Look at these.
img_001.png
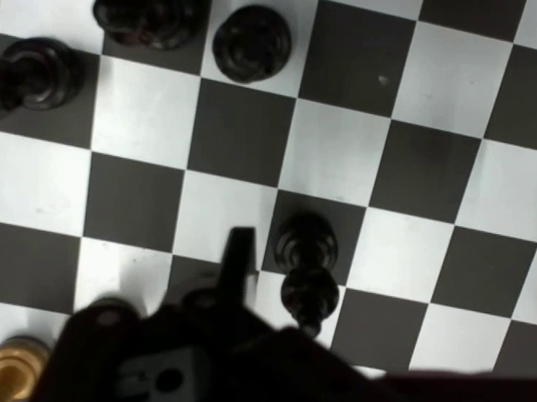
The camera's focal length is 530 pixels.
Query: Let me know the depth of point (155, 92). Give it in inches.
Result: roughly 8.5 inches
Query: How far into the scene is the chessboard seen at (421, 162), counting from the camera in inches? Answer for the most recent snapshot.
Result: roughly 8.6 inches
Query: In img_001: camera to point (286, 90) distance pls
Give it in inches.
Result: roughly 8.3 inches
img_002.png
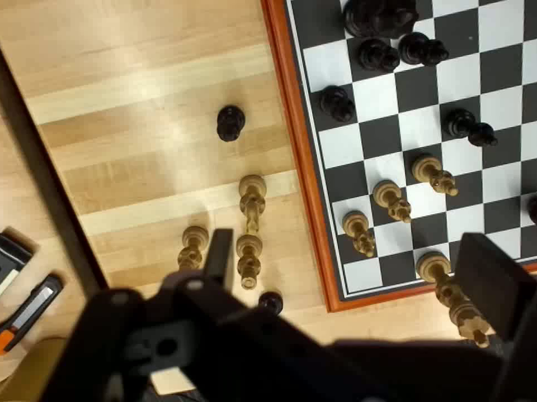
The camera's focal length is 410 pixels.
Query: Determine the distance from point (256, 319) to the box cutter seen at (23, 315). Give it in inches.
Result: roughly 20.1 inches
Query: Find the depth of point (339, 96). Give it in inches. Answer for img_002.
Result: roughly 14.7 inches
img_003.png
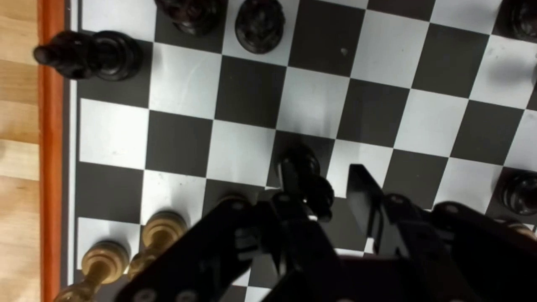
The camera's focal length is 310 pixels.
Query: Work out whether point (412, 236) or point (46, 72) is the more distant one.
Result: point (46, 72)
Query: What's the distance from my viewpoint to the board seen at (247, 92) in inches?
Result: roughly 7.4 inches
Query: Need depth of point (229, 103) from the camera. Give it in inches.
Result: roughly 7.4 inches
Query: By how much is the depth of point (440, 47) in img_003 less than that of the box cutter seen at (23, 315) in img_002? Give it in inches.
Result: 12.3 inches
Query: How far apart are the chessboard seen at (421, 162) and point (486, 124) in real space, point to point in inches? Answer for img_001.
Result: roughly 1.2 inches
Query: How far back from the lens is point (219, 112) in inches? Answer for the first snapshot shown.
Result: roughly 8.5 inches
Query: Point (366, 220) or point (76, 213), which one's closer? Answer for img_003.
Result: point (366, 220)
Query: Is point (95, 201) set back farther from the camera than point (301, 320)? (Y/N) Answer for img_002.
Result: N
